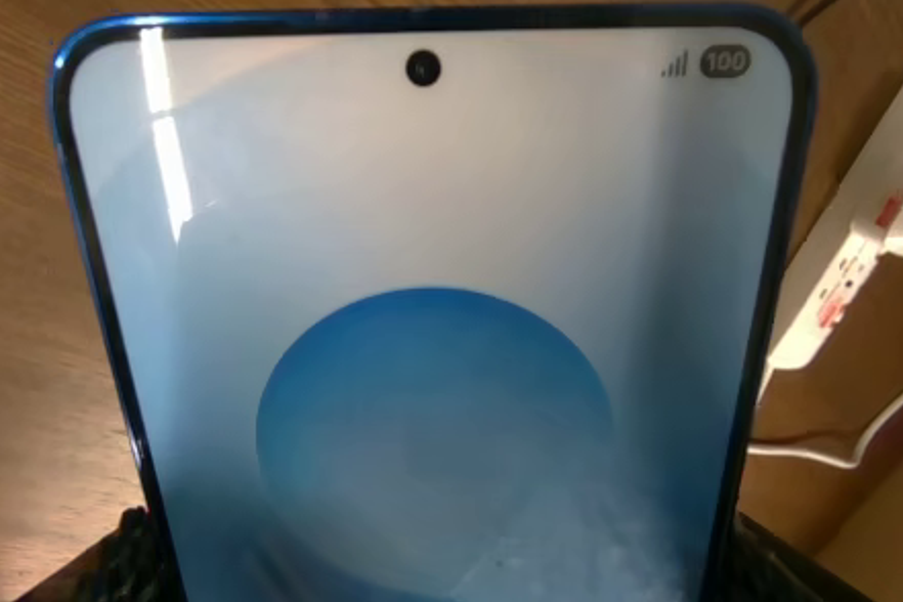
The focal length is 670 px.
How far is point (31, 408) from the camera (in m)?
0.264
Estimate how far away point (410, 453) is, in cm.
8.0
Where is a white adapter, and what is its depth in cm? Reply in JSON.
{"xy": [893, 205], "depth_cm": 39.0}
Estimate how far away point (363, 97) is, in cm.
6.5
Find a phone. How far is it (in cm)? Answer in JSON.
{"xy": [435, 211], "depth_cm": 6.9}
